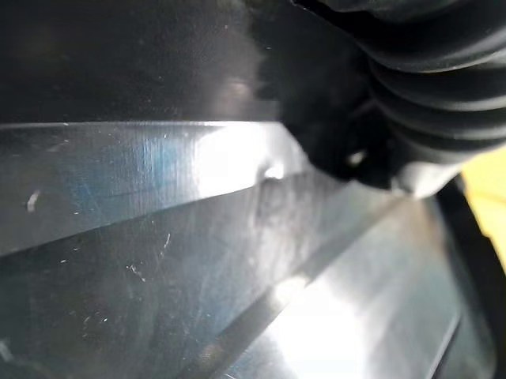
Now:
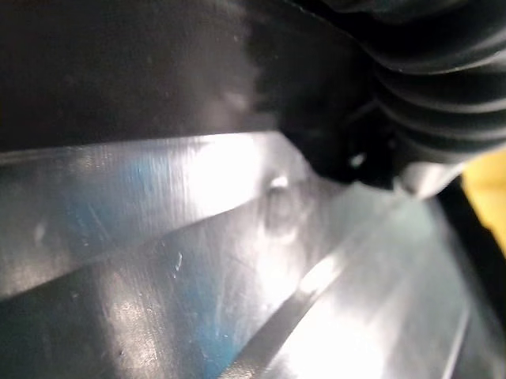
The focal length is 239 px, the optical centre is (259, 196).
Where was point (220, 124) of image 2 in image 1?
moved
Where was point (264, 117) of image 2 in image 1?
moved
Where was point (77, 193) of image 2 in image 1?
moved
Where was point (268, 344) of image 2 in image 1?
moved
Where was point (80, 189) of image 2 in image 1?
moved
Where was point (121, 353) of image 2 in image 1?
moved
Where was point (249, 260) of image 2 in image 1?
moved
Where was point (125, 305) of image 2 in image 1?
moved
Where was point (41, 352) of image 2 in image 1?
on the gripper
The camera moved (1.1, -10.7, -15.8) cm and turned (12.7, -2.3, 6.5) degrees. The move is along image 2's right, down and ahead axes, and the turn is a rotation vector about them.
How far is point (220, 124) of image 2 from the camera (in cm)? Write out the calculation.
In image 1: it moved, so can't triangulate
Estimated depth ≈ 6.1 cm
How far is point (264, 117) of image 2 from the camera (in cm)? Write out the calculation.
In image 1: it moved, so can't triangulate
Estimated depth ≈ 6.7 cm
